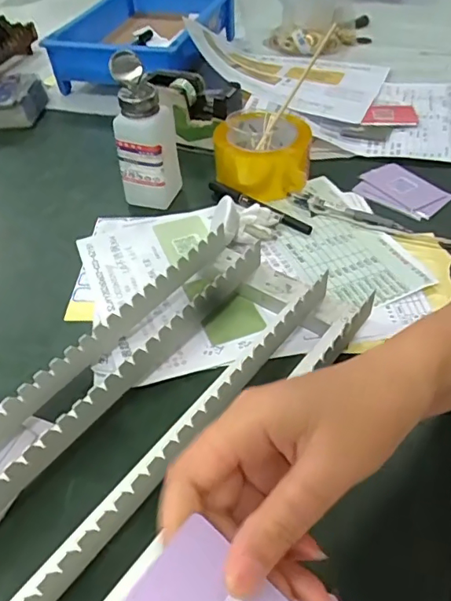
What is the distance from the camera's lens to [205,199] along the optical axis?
58.2cm

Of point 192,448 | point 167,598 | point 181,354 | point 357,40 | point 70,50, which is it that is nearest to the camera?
point 167,598

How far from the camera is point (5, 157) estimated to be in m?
0.678

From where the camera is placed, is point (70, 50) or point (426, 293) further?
point (70, 50)

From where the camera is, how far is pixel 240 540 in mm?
203

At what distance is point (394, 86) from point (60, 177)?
18.84 inches

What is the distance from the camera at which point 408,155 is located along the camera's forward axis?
614 mm

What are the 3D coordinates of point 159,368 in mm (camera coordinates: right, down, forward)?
(-53, 55, 411)

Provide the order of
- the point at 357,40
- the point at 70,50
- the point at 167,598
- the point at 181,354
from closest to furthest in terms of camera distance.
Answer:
the point at 167,598 → the point at 181,354 → the point at 70,50 → the point at 357,40

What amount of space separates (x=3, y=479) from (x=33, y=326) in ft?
0.580

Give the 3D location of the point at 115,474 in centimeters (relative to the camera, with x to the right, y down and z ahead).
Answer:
(-7.8, 12.3, 36.3)

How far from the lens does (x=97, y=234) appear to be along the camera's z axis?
54.1 cm

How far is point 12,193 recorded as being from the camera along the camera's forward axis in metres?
0.616

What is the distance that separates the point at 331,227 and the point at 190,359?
0.218 meters

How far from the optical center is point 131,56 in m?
0.505

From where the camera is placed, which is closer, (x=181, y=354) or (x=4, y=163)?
(x=181, y=354)

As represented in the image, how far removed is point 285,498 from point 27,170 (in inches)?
22.86

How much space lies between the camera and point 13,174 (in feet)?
2.111

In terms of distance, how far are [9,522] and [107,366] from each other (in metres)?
0.128

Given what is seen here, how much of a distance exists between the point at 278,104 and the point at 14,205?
0.360m

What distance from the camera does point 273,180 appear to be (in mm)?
572

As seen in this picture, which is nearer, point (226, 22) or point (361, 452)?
point (361, 452)

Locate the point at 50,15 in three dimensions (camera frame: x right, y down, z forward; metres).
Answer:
(-0.449, -0.732, 1.305)
